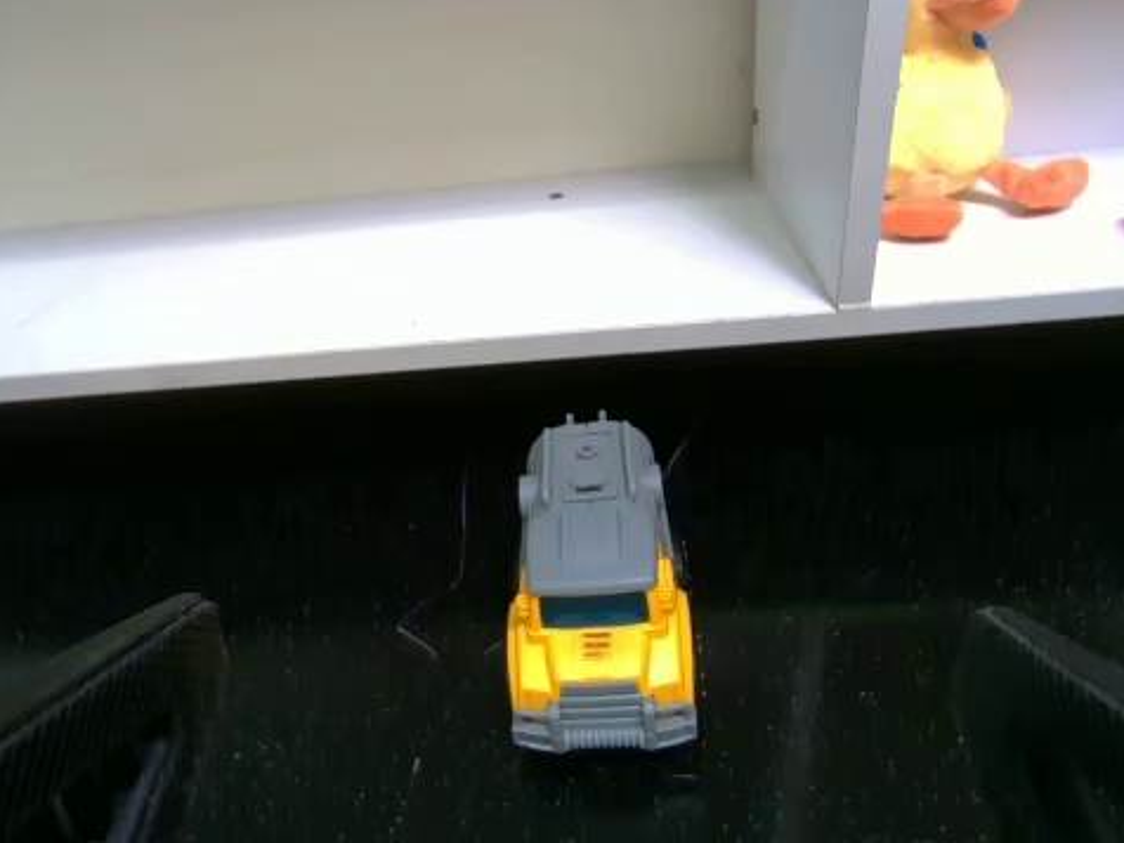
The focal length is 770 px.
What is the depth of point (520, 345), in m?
0.302
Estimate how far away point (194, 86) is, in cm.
44.0
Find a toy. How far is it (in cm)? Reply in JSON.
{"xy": [598, 617], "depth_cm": 23.1}
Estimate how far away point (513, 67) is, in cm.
42.8
